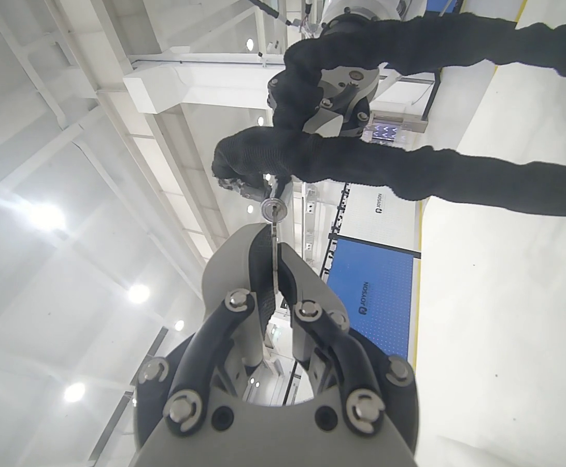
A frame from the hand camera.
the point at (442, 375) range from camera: 0.38 m
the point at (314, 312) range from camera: 0.09 m
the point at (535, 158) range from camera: 0.29 m
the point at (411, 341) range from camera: 2.45 m
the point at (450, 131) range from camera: 3.04 m
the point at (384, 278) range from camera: 2.83 m
